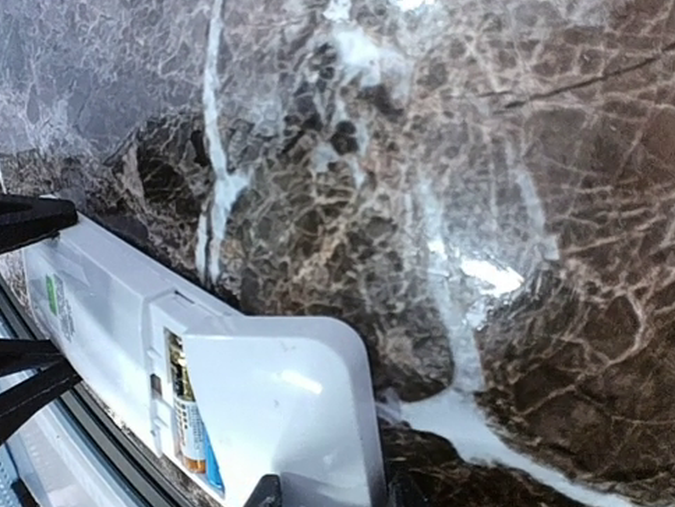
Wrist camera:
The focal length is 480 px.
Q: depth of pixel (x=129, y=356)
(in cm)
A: 11.7 cm
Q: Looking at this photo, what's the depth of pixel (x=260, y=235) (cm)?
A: 9.8 cm
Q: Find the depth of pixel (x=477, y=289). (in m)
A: 0.073 m
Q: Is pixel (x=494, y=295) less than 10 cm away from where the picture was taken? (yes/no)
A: yes
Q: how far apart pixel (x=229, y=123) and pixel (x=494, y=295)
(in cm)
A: 6.2 cm
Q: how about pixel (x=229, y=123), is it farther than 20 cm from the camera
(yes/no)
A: no
